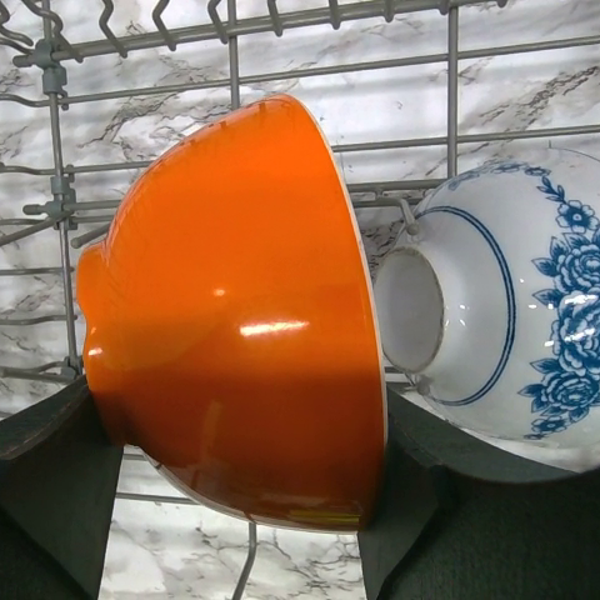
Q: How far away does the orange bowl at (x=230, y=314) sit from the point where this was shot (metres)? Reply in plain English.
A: The depth is 0.096 meters.
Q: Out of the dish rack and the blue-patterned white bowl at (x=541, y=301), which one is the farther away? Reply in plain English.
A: The dish rack is the farther one.
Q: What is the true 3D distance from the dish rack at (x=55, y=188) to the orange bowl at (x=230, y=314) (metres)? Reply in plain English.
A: Roughly 0.229 meters in a straight line.
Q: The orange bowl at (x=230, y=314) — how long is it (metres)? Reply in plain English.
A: Roughly 0.091 meters.
